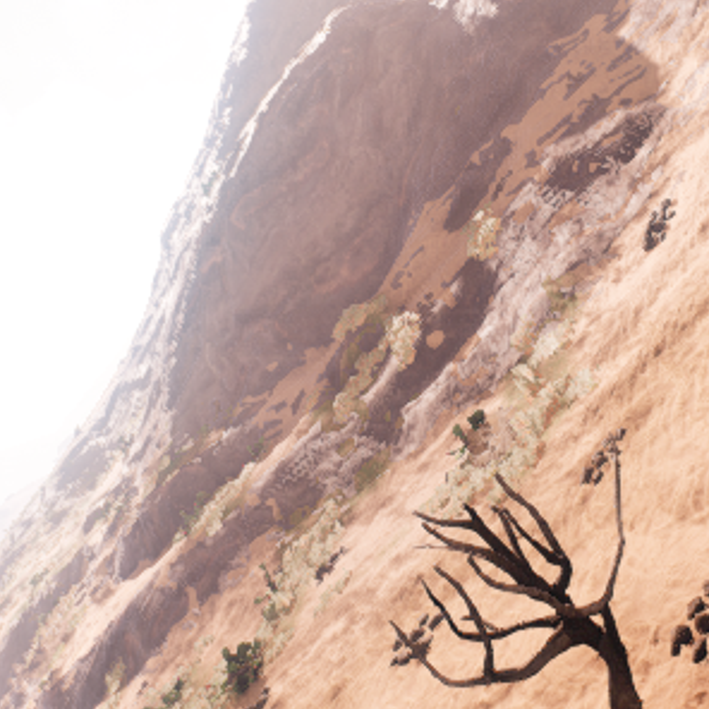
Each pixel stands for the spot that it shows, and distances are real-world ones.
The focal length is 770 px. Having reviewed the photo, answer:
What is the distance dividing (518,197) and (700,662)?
10.5 meters

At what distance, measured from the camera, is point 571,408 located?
993 cm

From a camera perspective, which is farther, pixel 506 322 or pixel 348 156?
pixel 348 156

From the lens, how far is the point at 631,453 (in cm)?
761

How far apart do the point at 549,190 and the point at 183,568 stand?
12312 mm

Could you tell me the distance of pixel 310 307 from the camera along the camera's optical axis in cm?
2345

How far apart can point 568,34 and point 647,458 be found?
1243cm

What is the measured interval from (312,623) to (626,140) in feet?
30.5

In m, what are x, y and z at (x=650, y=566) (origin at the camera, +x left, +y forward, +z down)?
(-2.31, 6.10, 1.60)

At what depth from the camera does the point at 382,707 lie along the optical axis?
27.8 ft

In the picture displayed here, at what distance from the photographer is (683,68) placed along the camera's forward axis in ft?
38.4

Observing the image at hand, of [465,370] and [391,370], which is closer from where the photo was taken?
[465,370]

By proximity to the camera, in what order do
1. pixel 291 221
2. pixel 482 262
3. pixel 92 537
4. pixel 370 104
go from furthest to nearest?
1. pixel 92 537
2. pixel 291 221
3. pixel 370 104
4. pixel 482 262

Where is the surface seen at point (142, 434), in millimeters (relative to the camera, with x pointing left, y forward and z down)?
(7715, 30661, 2667)

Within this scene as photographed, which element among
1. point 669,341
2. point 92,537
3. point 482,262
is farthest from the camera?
point 92,537

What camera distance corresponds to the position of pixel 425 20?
21683 millimetres

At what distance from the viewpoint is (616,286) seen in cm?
1104

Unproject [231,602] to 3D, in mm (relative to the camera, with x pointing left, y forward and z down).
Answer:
(2385, 17167, 4838)

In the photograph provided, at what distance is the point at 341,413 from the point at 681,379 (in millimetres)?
9992

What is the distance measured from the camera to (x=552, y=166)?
1369 cm

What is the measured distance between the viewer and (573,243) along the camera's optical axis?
12378 millimetres

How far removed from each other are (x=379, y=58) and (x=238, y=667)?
17.0 m
